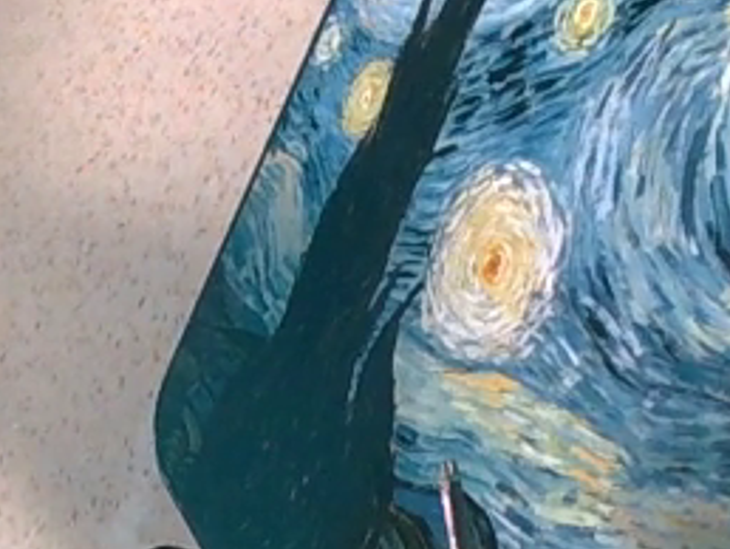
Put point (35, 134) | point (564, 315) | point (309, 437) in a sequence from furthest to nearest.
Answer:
point (35, 134)
point (309, 437)
point (564, 315)

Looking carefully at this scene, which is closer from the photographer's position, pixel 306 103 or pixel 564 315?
pixel 564 315

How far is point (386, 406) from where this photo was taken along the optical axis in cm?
13.4

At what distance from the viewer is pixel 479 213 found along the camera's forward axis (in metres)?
0.128

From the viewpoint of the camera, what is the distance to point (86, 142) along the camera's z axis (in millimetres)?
463

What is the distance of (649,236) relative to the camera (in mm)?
106

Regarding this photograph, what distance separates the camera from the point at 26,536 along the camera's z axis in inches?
16.35

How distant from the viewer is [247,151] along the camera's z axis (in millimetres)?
348

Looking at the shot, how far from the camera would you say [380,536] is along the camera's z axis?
129 millimetres

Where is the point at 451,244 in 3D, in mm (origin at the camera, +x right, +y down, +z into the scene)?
(10, -3, 131)

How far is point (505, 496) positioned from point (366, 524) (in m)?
0.023

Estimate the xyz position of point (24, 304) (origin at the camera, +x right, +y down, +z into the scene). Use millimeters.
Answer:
(-140, 13, 477)

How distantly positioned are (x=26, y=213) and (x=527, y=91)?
40.8 centimetres

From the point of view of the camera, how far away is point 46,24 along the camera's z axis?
1.777 feet

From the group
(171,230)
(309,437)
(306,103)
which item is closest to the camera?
(309,437)

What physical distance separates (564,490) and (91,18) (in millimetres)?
430

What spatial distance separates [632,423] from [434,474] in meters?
0.029

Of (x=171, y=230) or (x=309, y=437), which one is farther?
(x=171, y=230)

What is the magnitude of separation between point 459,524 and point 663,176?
0.043 meters

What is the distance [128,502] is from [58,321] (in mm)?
111

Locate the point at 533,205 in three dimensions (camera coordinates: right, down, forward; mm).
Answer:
(19, -8, 121)

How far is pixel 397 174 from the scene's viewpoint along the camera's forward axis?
5.68 inches
